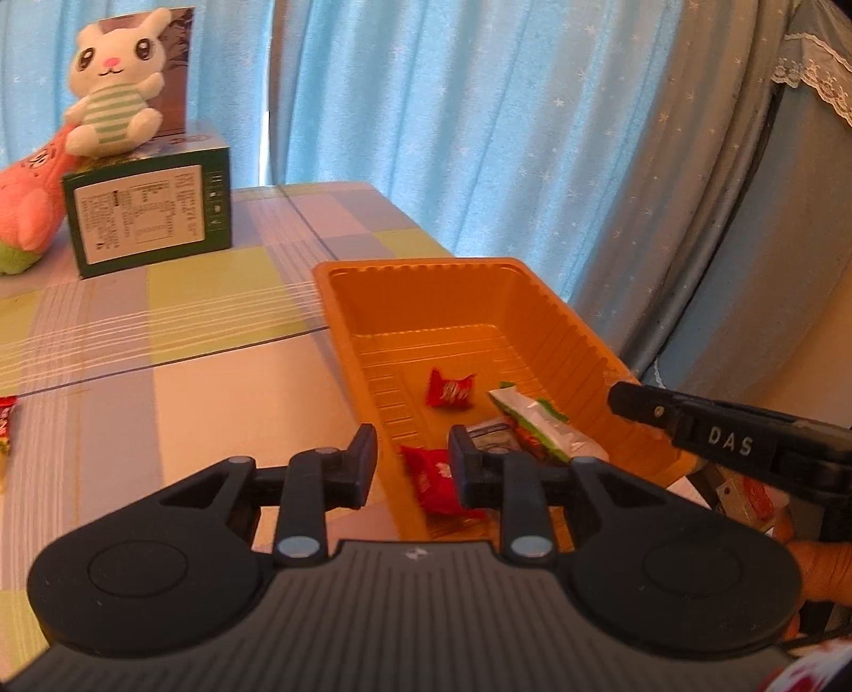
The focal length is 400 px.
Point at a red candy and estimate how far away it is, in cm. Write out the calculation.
Pixel: (445, 393)
Endpoints: (428, 386), (470, 393)
Span in pixels = √((470 - 428)² + (393 - 386)²) = 43 px
Actual span ≈ 3.3 cm
Distance = focal length × actual span / span in pixels = 400 × 3.3 / 43 = 30.7 cm
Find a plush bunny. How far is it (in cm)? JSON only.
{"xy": [120, 109], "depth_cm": 28.7}
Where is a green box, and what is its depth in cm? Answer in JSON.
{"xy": [158, 203], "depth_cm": 35.7}
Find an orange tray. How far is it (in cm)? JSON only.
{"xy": [400, 318], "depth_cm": 37.1}
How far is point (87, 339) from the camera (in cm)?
28.1
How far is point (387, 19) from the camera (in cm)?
55.0
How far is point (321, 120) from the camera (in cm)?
68.0
